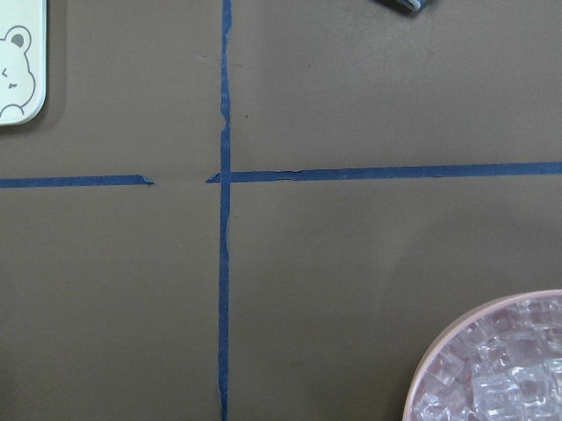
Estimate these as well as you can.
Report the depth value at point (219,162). 39.0 cm
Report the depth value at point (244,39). 38.9 cm
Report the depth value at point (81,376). 41.1 cm
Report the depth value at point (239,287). 38.2 cm
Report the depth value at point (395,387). 35.2 cm
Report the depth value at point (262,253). 37.9 cm
